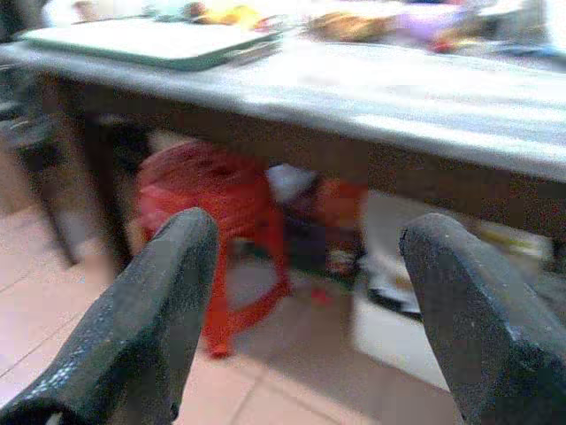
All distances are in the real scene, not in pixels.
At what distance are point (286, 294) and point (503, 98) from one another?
2.536 feet

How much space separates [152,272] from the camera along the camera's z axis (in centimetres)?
6.8

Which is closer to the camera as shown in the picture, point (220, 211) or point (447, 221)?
point (447, 221)

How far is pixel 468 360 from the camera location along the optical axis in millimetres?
71

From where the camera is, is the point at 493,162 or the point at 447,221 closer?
the point at 447,221

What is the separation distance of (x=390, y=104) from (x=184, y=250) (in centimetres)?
33.8

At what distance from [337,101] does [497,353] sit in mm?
343

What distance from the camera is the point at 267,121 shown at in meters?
0.420

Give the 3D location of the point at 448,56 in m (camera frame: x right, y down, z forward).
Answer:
(0.250, -0.230, 0.547)

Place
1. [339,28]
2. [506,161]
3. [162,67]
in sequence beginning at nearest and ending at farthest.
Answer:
[506,161] < [162,67] < [339,28]

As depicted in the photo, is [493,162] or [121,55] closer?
[493,162]

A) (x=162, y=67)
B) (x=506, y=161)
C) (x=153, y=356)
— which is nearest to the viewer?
(x=153, y=356)

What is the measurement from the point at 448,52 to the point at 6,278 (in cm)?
131.8

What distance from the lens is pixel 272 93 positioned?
0.401 m

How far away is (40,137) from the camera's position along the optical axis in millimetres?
907

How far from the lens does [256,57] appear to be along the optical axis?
1.740ft

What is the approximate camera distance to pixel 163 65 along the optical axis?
493 mm

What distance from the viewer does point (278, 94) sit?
0.398 metres

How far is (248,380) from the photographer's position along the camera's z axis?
2.779ft

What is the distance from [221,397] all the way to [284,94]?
2.342 ft

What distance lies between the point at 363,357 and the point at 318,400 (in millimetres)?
154

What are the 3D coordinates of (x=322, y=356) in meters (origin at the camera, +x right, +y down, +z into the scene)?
(0.093, 0.370, 0.891)

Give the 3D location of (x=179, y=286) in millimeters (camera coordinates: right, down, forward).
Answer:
(-21, 16, 71)
